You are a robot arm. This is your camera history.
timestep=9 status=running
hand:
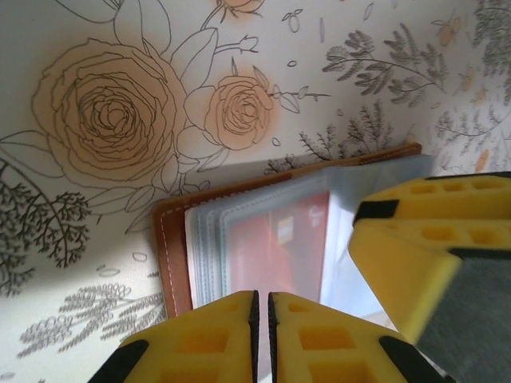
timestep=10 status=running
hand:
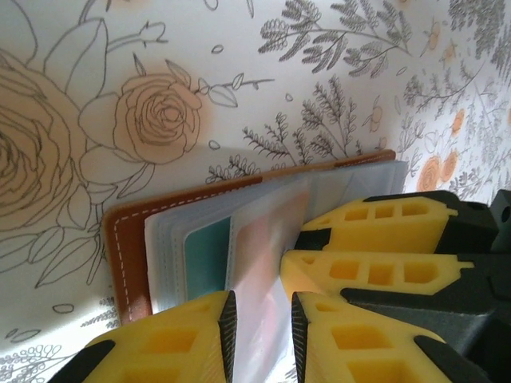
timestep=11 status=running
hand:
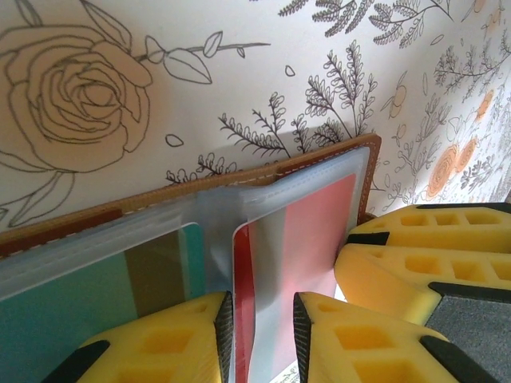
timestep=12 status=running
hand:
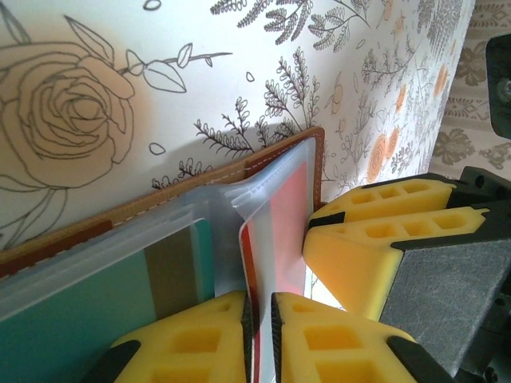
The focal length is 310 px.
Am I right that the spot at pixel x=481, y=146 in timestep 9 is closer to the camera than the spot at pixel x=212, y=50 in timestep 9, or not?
No.
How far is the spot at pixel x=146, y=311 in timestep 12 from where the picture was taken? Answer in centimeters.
Around 7.0 centimeters.
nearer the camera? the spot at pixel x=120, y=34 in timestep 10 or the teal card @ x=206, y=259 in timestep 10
The spot at pixel x=120, y=34 in timestep 10.
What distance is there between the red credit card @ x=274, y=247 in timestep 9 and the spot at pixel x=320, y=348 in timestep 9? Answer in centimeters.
Around 6.1 centimeters.
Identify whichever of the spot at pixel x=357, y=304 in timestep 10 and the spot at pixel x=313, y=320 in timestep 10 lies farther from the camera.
The spot at pixel x=357, y=304 in timestep 10.
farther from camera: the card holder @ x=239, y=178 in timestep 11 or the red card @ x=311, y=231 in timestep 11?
The red card.
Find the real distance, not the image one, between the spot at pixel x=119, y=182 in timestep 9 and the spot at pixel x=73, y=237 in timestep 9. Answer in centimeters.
Around 2.1 centimeters.
